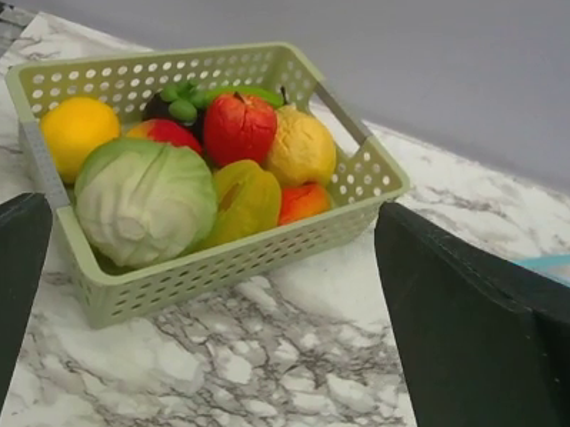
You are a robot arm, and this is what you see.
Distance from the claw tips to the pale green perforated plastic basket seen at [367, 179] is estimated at 15.4 in.
